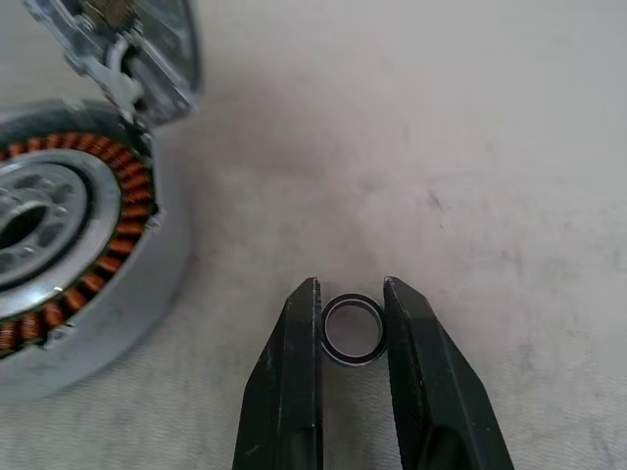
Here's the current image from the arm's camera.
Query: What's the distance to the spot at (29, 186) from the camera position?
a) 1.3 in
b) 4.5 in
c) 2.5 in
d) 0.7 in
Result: b
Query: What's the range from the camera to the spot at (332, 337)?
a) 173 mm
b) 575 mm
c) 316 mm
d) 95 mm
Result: d
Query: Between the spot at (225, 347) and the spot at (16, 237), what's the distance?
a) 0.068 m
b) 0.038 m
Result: a
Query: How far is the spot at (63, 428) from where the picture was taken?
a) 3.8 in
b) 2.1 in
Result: a
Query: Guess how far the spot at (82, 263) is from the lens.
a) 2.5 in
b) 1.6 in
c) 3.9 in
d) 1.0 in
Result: c
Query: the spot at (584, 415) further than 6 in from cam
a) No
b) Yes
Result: a
